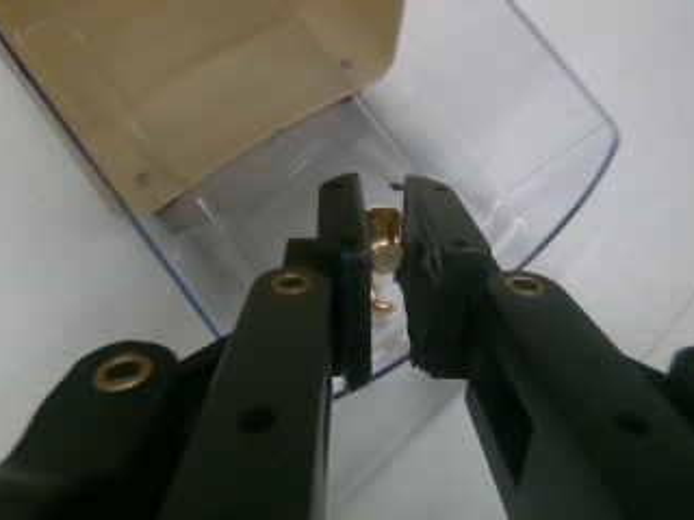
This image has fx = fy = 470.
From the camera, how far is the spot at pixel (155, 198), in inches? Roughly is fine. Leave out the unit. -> 7
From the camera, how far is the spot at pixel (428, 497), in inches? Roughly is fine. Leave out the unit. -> 6
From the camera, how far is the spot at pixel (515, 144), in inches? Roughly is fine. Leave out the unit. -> 8
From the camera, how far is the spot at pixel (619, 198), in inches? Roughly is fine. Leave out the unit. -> 8
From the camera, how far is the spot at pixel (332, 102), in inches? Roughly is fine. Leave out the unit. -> 8
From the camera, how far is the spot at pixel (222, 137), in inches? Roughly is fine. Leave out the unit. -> 7
